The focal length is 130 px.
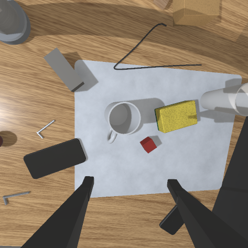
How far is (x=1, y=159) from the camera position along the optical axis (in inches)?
12.86

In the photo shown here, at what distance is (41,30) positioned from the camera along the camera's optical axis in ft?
0.992

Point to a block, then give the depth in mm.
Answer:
[148,145], 377 mm

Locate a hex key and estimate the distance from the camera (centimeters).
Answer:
(43, 128), 33.4 centimeters

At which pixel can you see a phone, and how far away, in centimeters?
(54, 158), 34.8 centimeters

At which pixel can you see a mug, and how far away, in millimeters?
(122, 119), 376 millimeters

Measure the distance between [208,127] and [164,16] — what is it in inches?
14.01

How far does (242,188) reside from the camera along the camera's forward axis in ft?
4.906

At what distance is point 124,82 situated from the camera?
14.35 inches

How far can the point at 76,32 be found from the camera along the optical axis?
12.59 inches

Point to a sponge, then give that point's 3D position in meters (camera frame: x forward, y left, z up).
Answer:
[176,116], at (0.374, -0.143, 0.022)

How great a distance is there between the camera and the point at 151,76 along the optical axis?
379 mm

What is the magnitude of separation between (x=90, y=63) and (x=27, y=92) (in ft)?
0.584

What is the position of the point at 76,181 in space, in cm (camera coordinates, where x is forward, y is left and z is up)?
(38.0, 14.4, -17.1)

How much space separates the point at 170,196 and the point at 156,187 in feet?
0.224

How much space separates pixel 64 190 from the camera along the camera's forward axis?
0.378 m

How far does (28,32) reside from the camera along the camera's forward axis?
0.954ft

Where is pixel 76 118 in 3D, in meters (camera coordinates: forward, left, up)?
(0.351, 0.133, 0.016)
